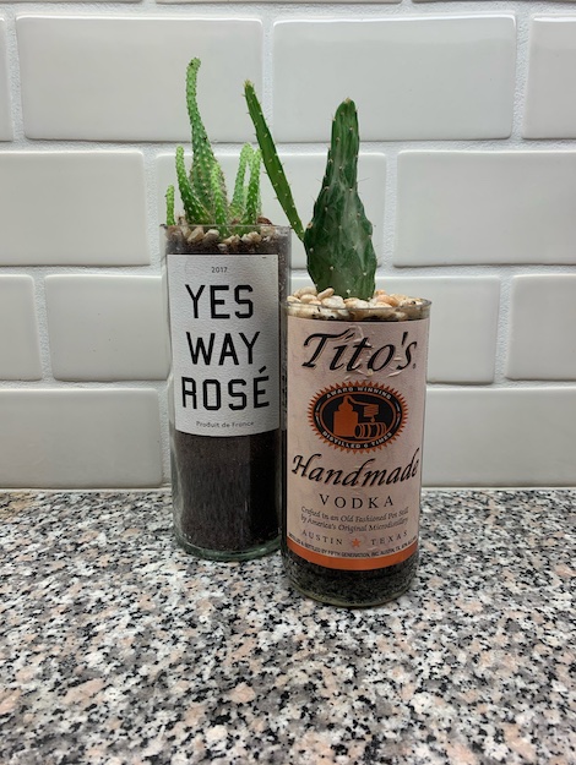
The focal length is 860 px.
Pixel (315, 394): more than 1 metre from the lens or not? No
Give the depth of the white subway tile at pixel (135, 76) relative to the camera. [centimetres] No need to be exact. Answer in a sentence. Relative to the camera, the white subway tile at pixel (135, 76) sits at a depth of 56 centimetres.
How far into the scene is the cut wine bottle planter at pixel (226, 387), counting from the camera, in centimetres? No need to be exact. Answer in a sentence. From the viewpoint of this photo, the cut wine bottle planter at pixel (226, 387) is 50 centimetres away.
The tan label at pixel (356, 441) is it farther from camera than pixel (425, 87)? No
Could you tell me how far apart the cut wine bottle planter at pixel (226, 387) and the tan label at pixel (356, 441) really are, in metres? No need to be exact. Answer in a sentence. A straight line from the cut wine bottle planter at pixel (226, 387) to the tan label at pixel (356, 441) would be 0.09 metres long.
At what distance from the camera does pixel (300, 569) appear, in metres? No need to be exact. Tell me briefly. The camera is separated from pixel (300, 569) by 0.48 metres.
